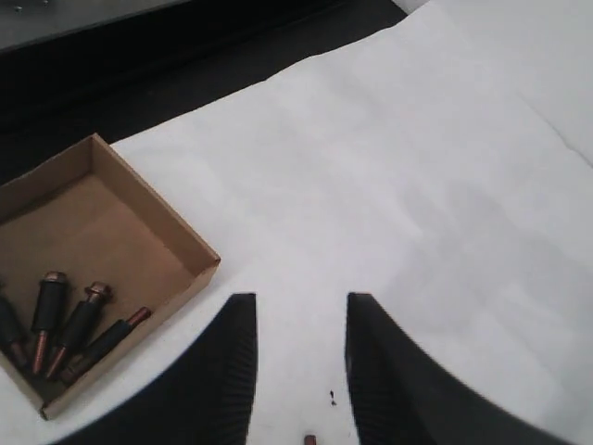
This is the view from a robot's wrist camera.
- How far into the scene is the point at [397, 19], counting from the camera?
1. 249.7 cm
2. 72.7 cm
3. 134.7 cm
- 2. 72.7 cm
- What is the distance between the camera and the point at [492, 306]?
1. 48.9 cm
2. 208.9 cm
3. 101.0 cm
- 1. 48.9 cm
- which one closer to camera, the point at [224, 142] or the point at [357, 89]?
1. the point at [224, 142]
2. the point at [357, 89]
- 1. the point at [224, 142]
- distance from camera to the point at [227, 215]?
1. 63.5 cm
2. 93.5 cm
3. 43.1 cm
- 3. 43.1 cm
- Check which of the point at [559, 288] and the point at [22, 234] is farther from the camera.
1. the point at [559, 288]
2. the point at [22, 234]
- 1. the point at [559, 288]
